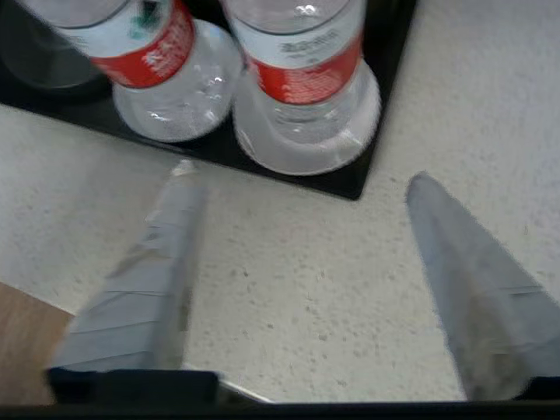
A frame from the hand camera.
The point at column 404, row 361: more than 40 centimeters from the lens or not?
No.
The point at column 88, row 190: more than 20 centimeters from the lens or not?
Yes.
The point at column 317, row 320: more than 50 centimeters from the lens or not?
No.
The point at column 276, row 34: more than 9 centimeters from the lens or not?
Yes.
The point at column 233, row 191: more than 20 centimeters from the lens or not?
Yes.
